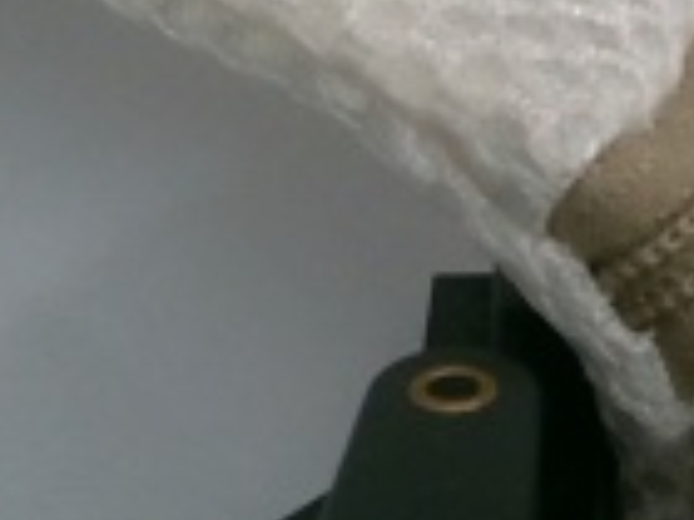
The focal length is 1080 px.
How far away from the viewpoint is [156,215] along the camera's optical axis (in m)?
0.12

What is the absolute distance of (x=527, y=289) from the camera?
0.248ft

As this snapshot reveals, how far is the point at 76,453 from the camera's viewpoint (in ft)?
0.36

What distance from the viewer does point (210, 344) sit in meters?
0.12

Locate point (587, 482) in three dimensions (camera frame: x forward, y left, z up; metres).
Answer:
(0.077, -0.017, -0.016)

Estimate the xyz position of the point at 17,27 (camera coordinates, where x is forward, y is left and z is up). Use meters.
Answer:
(0.115, 0.033, 0.024)

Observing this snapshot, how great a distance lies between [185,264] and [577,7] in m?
0.06

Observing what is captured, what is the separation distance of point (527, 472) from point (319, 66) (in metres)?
0.03

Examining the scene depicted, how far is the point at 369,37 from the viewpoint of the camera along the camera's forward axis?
0.07m

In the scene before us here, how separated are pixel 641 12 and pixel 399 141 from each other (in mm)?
21

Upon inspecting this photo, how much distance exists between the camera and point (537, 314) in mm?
80

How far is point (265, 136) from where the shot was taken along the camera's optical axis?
4.36 inches

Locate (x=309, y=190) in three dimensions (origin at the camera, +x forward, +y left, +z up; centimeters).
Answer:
(10.8, 0.3, 0.7)

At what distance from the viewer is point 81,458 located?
0.359 ft

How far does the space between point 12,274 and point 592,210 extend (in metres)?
0.07

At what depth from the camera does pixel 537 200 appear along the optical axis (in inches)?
2.78

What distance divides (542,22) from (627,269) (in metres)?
0.02
